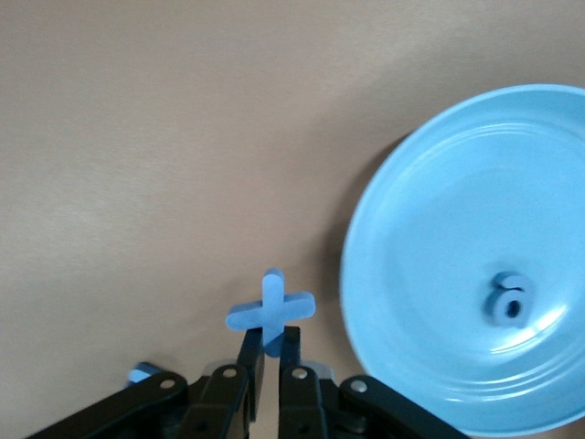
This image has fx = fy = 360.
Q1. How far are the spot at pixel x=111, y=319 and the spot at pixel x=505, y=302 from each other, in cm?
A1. Around 23.3 centimetres.

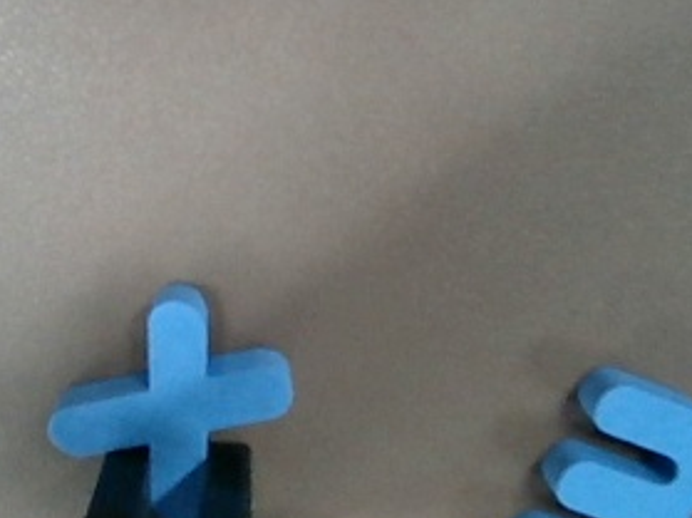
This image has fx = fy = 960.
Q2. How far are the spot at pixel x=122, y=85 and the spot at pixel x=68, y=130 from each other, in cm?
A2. Around 1.1 centimetres.

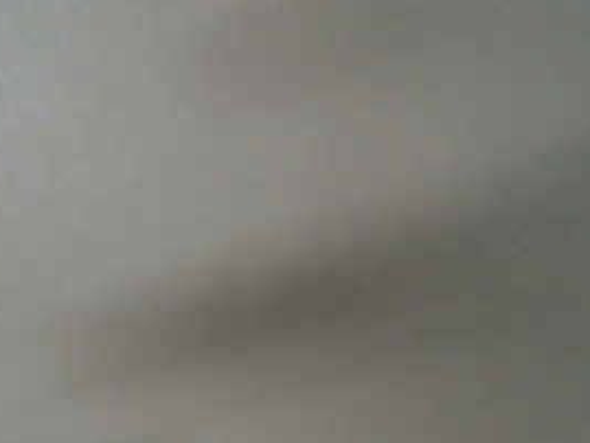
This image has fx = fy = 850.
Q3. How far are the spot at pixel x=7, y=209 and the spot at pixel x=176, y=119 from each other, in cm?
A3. Around 5.6 centimetres.

